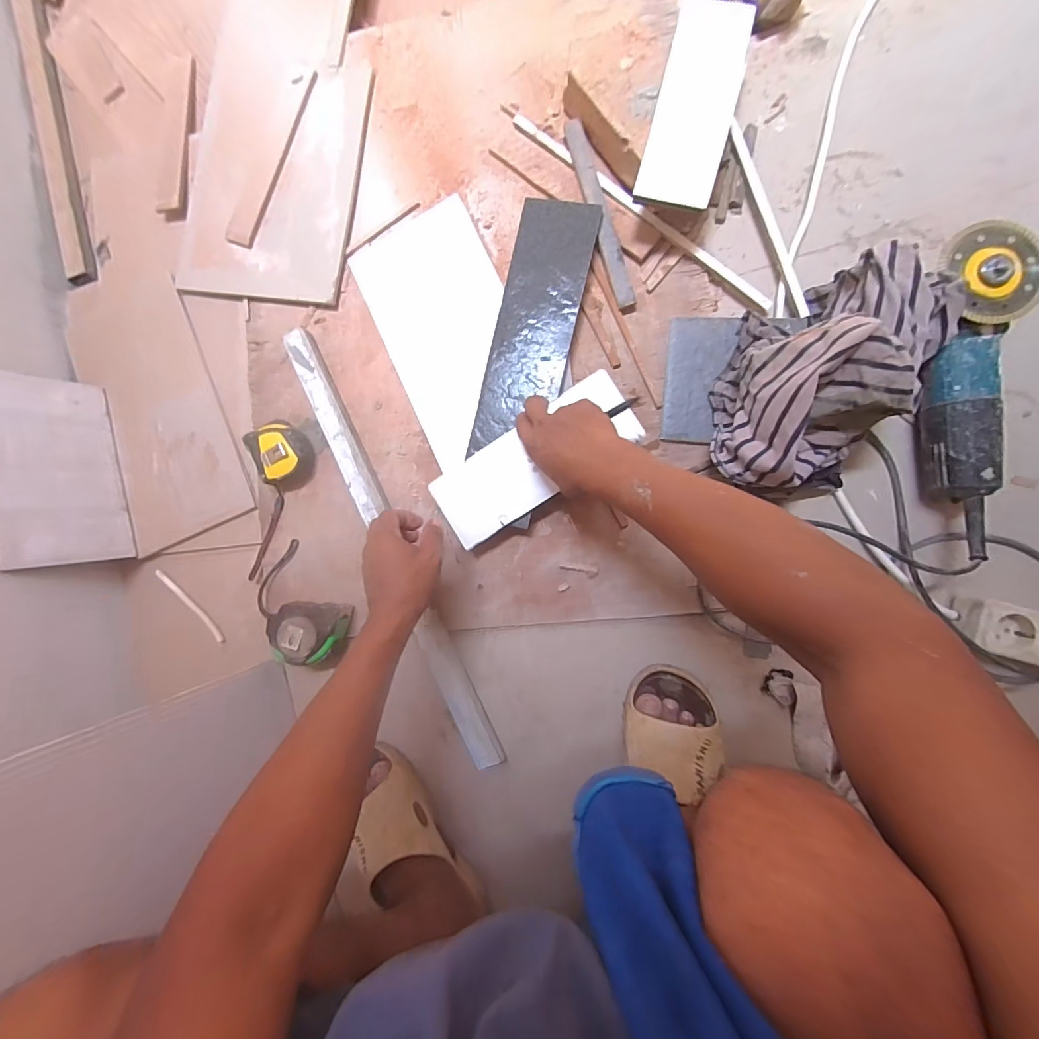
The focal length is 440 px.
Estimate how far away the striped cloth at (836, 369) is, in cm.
45.3
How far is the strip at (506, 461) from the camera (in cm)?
52.4
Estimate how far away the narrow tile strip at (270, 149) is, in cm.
58.5
